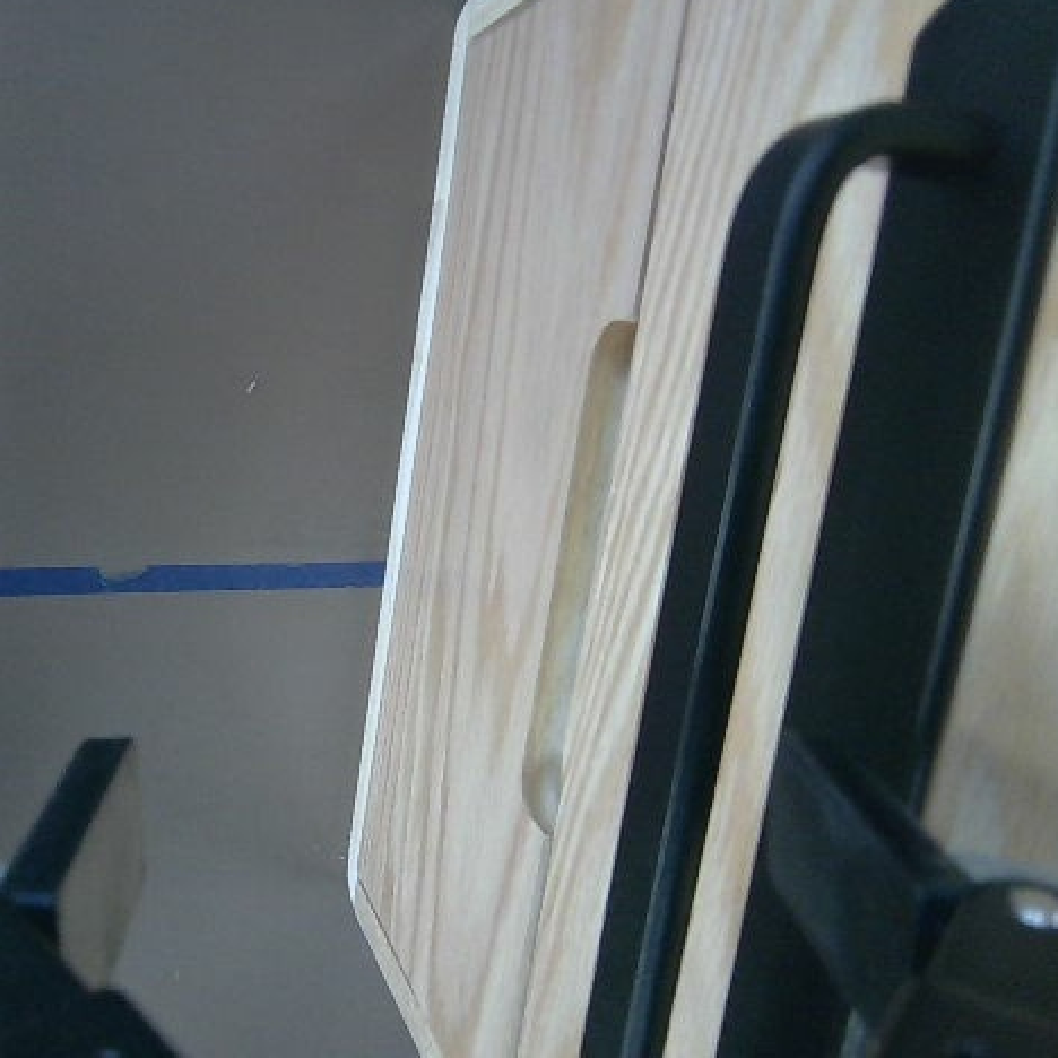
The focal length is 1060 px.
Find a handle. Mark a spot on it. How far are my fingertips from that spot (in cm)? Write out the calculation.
Where the fingertips would meet: pixel (454, 768), depth ≈ 15.9 cm
Handle: pixel (602, 408), depth ≈ 25.2 cm
Forward = object depth − fingertip depth = 25.2 − 15.9 = 9.3 cm
Right of the fingertips ≈ 4.2 cm
Down from the fingertips ≈ -6.3 cm
Straight-line distance = √(forward² + right² + down²) = √(9.3² + 4.2² + (-6.3)²) = 12.0 cm
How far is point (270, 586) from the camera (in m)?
0.392
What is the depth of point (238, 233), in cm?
36.4
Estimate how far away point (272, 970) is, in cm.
42.4
